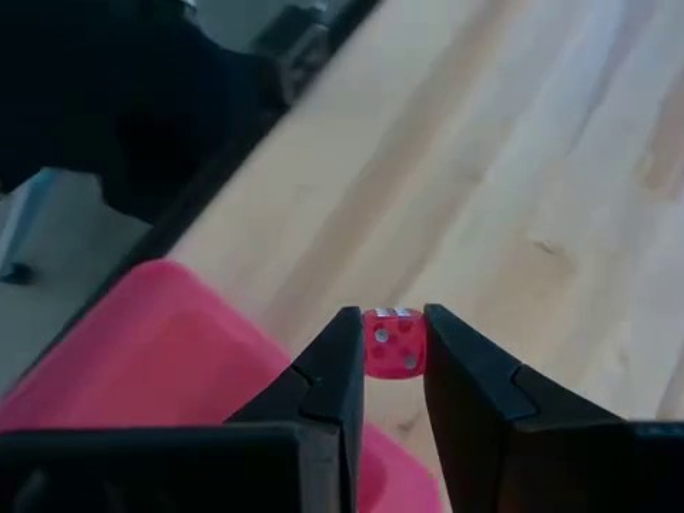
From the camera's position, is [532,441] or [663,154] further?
[663,154]

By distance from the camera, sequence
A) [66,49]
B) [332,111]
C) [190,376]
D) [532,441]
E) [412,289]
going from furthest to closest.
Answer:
1. [66,49]
2. [332,111]
3. [412,289]
4. [190,376]
5. [532,441]

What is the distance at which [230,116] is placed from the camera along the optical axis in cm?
32.8

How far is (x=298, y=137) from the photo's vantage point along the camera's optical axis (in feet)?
1.07

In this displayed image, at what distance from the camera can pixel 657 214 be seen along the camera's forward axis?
1.090ft

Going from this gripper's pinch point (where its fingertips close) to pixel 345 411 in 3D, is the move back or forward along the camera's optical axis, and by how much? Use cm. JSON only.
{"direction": "back", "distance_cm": 4.3}

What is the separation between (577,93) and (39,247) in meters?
1.19

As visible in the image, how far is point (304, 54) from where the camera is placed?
0.30m

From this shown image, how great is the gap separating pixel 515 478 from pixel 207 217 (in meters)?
0.28

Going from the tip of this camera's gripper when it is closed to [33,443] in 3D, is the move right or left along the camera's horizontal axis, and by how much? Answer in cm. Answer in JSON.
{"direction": "left", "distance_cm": 3.8}

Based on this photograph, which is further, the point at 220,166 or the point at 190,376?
the point at 220,166

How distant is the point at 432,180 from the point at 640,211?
0.16m

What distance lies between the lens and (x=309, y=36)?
0.29 metres

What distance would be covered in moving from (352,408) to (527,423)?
28 mm

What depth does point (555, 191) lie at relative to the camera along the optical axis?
0.33 meters

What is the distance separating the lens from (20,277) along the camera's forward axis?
3.622 ft

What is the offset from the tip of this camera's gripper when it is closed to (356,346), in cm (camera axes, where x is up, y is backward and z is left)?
(0.2, 2.5, 1.1)

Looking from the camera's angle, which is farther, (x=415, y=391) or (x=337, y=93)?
(x=337, y=93)

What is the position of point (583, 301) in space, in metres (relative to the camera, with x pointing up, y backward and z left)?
(-0.031, -0.310, -0.165)

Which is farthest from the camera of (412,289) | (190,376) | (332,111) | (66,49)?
(66,49)

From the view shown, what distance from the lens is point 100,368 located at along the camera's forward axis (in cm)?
26.4

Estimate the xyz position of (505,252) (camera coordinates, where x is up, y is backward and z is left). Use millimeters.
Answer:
(3, -316, -113)

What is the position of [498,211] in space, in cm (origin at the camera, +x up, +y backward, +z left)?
(3.2, -32.3, -11.0)

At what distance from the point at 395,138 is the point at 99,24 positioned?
0.40m

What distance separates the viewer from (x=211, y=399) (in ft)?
0.90

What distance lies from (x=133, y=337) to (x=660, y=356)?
0.34 metres

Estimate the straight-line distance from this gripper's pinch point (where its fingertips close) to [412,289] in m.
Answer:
0.20
